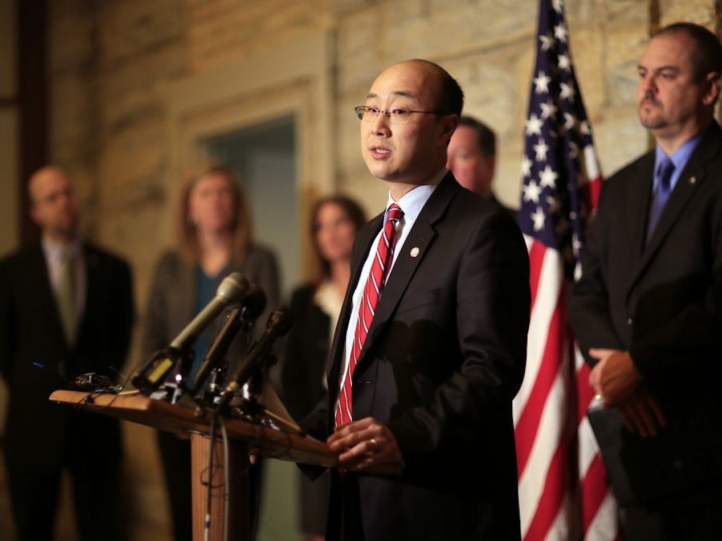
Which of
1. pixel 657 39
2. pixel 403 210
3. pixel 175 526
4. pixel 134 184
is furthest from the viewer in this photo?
pixel 134 184

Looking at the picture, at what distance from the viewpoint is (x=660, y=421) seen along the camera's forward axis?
5.74m

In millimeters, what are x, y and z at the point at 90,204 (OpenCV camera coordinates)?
(-1980, -487, 15249)

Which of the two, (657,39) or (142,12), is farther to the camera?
(142,12)

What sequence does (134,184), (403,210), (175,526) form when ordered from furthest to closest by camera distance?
(134,184)
(175,526)
(403,210)

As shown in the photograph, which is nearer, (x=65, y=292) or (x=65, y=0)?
(x=65, y=292)

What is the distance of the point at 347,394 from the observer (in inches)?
183

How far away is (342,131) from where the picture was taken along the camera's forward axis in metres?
11.1

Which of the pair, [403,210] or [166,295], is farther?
[166,295]

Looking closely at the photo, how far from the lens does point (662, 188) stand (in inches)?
244

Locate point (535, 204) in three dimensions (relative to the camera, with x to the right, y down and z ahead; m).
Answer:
(0.61, -0.23, 7.29)

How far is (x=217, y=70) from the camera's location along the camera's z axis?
12.8 meters

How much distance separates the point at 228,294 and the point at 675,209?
2.44 m

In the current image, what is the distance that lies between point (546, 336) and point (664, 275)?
3.80ft

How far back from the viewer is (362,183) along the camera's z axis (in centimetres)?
1073

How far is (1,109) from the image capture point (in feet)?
48.3

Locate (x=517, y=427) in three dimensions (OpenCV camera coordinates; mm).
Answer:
(532, 535, 7047)

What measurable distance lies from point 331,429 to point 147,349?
448 cm

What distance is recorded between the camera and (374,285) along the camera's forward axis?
4.64 meters

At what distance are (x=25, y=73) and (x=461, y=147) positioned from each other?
8244 millimetres

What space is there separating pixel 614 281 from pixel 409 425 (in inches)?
85.2

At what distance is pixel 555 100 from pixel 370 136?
2955 millimetres

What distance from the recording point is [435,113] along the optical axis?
4.60 metres
